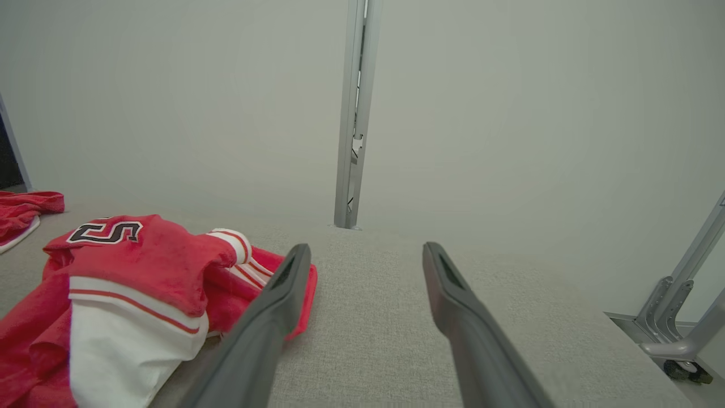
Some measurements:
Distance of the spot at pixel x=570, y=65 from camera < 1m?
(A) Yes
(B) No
A
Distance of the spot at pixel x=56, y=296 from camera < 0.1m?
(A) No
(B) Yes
A
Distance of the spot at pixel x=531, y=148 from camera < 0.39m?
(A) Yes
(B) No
B
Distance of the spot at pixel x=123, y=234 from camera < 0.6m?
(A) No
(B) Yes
B
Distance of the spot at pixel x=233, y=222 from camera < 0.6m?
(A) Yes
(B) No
A
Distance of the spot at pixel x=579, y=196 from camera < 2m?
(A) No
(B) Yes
B
